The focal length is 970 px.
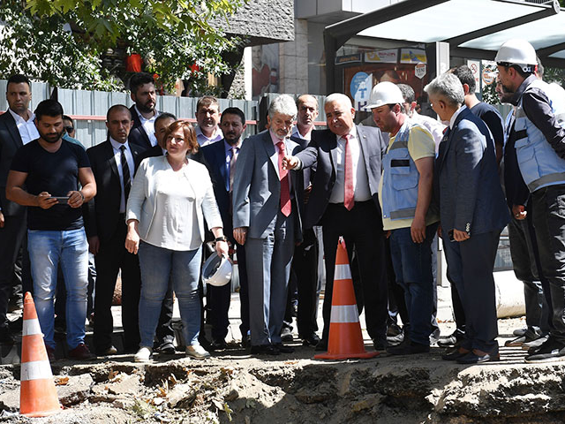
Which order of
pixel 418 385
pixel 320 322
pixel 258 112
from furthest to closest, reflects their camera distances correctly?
1. pixel 258 112
2. pixel 320 322
3. pixel 418 385

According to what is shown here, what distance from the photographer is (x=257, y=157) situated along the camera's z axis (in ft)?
24.8

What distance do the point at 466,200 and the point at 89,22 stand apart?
13.8 ft

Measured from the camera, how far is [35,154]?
747cm

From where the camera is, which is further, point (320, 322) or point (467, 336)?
point (320, 322)

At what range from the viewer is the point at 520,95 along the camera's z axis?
6421 mm

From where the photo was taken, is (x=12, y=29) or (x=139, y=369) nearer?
(x=139, y=369)

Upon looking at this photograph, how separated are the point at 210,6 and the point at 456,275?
18.8 ft

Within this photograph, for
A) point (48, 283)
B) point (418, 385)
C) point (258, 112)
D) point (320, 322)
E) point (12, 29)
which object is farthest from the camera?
point (12, 29)

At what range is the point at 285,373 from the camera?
6.61 metres

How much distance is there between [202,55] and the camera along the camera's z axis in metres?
16.6

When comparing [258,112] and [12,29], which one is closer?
[258,112]

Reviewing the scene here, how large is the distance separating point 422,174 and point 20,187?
3048 millimetres

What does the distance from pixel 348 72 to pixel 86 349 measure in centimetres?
489

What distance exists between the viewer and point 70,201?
734 centimetres

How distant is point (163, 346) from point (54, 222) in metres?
1.32

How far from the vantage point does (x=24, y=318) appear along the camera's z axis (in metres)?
6.26

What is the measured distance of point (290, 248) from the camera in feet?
24.9

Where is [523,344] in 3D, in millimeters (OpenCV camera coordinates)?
(1780, 977, 7143)

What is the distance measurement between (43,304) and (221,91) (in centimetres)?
1221

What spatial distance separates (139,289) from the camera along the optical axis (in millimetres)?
7842

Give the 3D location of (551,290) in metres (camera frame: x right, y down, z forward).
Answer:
(1.73, 0.50, 6.22)

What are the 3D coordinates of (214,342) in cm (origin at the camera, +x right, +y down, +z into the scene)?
(-56, 109, 807)
